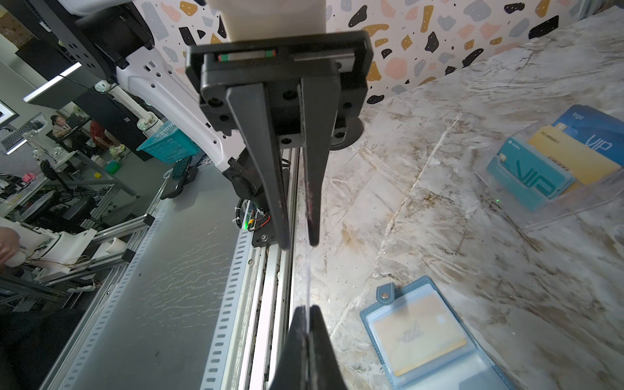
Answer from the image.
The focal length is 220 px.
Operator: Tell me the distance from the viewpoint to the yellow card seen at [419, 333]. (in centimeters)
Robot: 25.6
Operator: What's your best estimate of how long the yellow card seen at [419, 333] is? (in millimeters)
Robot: 87
